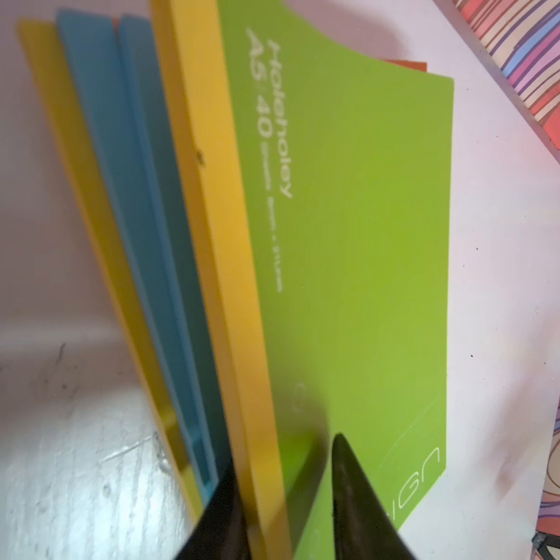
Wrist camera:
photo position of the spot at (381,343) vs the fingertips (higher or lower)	Higher.
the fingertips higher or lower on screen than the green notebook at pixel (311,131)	Lower.
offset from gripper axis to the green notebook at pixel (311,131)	5 millimeters to the right, 83 millimeters up.
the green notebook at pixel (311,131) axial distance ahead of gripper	25 millimeters.
